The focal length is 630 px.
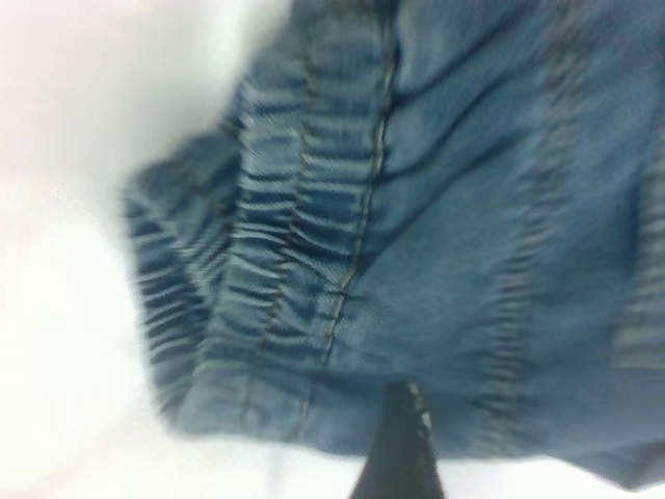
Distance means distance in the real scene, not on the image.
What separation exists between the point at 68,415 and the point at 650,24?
0.262 m

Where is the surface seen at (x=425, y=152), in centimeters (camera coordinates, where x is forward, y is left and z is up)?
(21.5, -3.3, 3.5)

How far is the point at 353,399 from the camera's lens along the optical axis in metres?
0.245

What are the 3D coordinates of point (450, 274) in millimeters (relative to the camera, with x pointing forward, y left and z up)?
(220, -43, -7)

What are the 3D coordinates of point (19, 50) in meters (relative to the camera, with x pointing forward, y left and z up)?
(0.223, 0.108, 0.072)

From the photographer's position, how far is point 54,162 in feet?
0.771

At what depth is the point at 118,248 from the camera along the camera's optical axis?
0.800 feet

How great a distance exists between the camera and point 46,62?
0.226 meters

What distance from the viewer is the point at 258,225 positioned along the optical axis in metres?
0.224

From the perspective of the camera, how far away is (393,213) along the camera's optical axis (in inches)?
8.68

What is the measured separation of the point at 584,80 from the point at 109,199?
0.563 feet

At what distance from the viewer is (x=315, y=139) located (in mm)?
215

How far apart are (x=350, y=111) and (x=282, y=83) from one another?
2.5 cm

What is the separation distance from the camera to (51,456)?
0.275m

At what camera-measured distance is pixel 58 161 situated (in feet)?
0.772

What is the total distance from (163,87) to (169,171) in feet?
0.101

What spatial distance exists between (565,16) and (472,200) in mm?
64

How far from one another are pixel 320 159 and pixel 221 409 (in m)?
0.104
